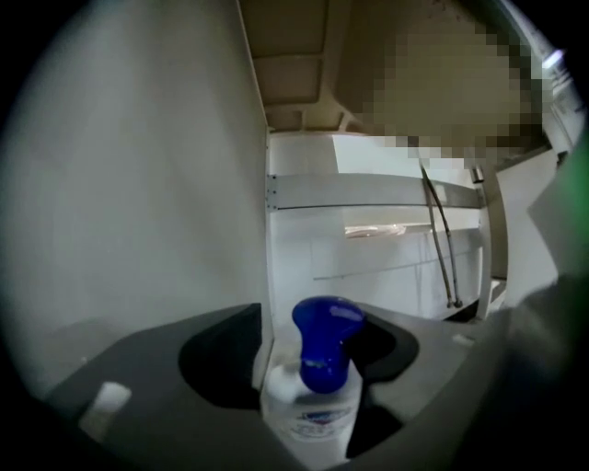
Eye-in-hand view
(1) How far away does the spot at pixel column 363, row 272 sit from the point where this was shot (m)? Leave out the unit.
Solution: 0.349
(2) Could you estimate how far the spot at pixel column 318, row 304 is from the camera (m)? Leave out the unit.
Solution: 0.068
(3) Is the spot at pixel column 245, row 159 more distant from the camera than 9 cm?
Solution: Yep
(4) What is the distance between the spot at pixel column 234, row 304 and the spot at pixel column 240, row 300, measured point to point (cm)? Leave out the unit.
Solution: 1.7
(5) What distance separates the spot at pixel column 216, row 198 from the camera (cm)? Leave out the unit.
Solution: 11.3
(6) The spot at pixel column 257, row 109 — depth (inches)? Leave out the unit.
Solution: 8.6
